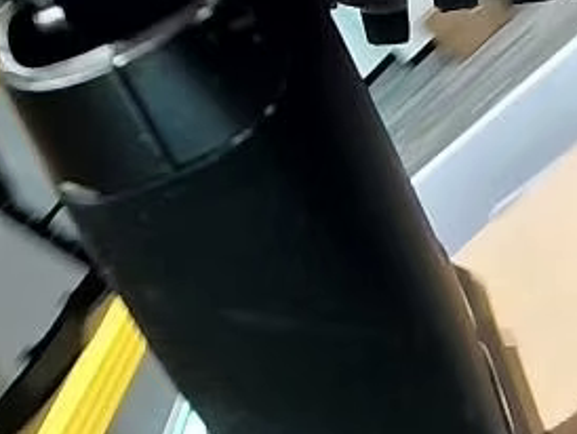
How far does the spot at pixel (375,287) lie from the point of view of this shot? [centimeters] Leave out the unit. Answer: 6.9
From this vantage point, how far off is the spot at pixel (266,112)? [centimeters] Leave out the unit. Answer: 6.1
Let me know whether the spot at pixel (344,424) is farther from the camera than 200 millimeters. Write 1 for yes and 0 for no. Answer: 0
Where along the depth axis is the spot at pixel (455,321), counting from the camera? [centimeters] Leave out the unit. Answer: 7.8
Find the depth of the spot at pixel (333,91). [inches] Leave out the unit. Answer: 2.5
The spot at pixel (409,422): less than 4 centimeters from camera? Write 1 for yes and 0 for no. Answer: 0
